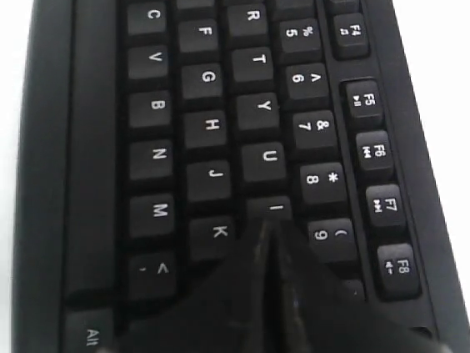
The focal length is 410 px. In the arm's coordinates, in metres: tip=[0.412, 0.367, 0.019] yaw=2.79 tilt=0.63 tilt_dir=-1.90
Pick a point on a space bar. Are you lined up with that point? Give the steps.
Space bar: at (89, 249)
Spot straight below the gripper: (270, 271)
Offset right in the image ≈ -0.057 m
Offset up in the image ≈ 0.006 m
Image right, in the arm's axes = (cos(yaw), sin(yaw)) = (cos(2.79), sin(2.79)) = (-0.939, 0.344)
Image up, in the arm's axes = (-sin(yaw), cos(yaw)) = (-0.344, -0.939)
Move = offset right × image right + offset up × image up = -0.057 × (-0.939, 0.344) + 0.006 × (-0.344, -0.939) = (0.051, -0.025) m
Goal = tip + move = (0.412, 0.367) + (0.051, -0.025) = (0.463, 0.342) m
Length of the move = √(0.051² + (-0.025)²) = 0.057 m
Lined up (within 0.02 m)? 0.057 ≥ 0.02, so no
